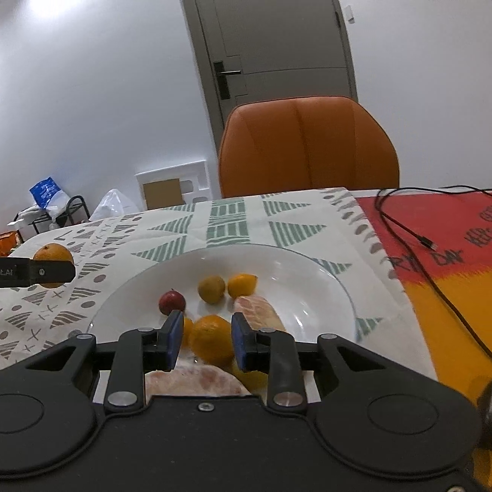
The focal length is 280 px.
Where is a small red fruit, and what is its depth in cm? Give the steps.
Pixel: (171, 301)
Endpoints: (158, 305), (184, 298)
Span in pixels = √((184 - 158)² + (305 - 298)²) = 27 px
True span ≈ 2.5 cm
Distance = focal length · true span / span in pixels = 280 · 2.5 / 27 = 25.9 cm
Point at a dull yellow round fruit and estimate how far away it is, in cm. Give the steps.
Pixel: (211, 287)
Endpoints: (211, 275), (211, 304)
Span in pixels = 304 - 275 = 29 px
True span ≈ 2.7 cm
Distance = focal length · true span / span in pixels = 280 · 2.7 / 29 = 26.1 cm
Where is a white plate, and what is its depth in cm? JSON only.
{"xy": [312, 304], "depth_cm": 21.2}
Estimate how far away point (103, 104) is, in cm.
153.2
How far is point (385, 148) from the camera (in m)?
0.576
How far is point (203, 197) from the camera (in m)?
1.739
